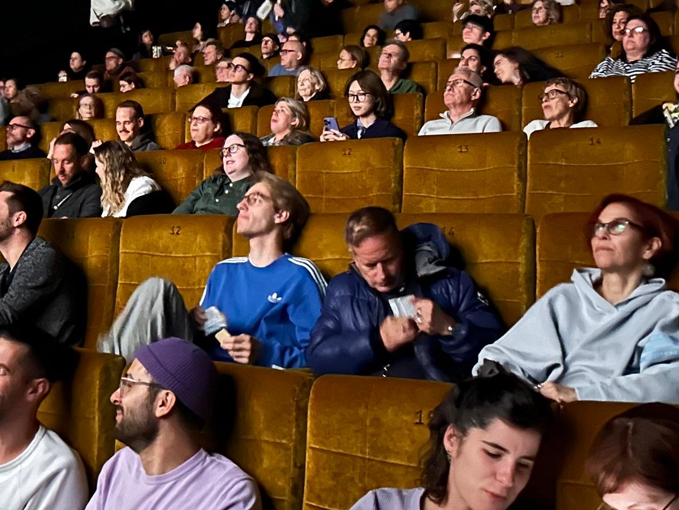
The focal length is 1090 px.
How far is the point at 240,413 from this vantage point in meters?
1.42

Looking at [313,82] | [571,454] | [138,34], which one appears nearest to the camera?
[571,454]

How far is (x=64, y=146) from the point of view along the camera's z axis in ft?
9.56

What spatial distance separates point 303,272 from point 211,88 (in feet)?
7.06

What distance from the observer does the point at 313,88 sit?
134 inches

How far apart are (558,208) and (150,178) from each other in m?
1.12

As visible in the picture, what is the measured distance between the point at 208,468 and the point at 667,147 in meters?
1.23

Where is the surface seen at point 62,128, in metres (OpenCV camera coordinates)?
(-0.97, -0.44, 3.72)

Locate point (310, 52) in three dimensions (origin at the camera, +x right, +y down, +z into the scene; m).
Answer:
(-0.12, -0.87, 4.64)

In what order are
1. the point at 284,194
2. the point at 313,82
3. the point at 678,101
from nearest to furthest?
the point at 284,194, the point at 678,101, the point at 313,82

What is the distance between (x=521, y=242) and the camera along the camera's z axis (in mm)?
1930

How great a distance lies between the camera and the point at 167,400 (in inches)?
53.8

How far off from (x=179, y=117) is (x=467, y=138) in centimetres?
145

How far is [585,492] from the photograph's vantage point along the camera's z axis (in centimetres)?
114

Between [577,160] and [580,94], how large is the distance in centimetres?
49

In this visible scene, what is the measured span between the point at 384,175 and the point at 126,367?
1049 mm

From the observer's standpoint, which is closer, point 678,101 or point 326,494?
point 326,494

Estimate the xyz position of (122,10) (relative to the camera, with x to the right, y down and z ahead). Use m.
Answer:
(-1.27, -1.42, 6.19)

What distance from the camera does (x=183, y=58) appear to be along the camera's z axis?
4884mm

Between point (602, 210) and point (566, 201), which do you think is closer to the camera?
point (602, 210)

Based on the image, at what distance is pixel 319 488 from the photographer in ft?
4.31

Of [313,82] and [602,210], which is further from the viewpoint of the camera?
[313,82]

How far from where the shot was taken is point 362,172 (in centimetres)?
250
